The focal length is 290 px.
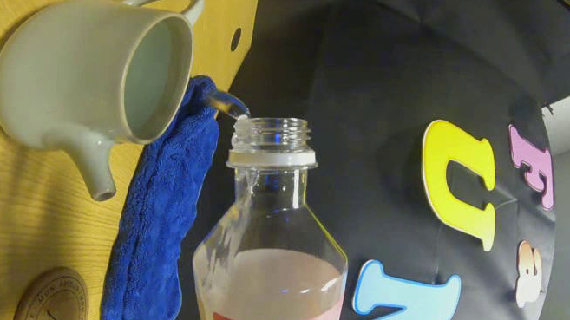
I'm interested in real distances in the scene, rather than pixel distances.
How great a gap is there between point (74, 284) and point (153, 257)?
9.7 cm

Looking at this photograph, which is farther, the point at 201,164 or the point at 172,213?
the point at 201,164

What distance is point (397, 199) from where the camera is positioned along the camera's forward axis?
1.797 feet

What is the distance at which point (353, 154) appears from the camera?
57.6cm

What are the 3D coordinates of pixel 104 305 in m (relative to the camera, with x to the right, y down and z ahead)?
(-0.151, 0.129, 0.164)

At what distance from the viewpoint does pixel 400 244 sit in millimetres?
507

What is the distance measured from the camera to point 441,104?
62.6 cm

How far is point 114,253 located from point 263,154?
19.1 cm

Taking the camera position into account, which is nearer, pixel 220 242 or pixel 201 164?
pixel 220 242

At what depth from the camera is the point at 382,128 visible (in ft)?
2.052

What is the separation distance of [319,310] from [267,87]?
0.596m

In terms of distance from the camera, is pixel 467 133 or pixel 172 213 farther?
pixel 467 133

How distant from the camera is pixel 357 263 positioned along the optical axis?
1.558ft

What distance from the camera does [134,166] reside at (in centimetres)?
22.4

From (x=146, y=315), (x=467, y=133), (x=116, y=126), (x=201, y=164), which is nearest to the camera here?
(x=116, y=126)

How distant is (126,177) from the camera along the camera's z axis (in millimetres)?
210

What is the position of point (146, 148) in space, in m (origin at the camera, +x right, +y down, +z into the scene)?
(-0.127, -0.017, 0.236)

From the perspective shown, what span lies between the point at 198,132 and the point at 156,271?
170 mm

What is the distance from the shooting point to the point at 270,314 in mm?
71

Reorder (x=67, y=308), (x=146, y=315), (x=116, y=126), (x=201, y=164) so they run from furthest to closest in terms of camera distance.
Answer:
1. (x=201, y=164)
2. (x=146, y=315)
3. (x=67, y=308)
4. (x=116, y=126)

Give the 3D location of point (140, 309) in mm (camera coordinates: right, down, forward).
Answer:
(-135, 151, 198)

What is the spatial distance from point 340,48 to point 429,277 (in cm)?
61.0
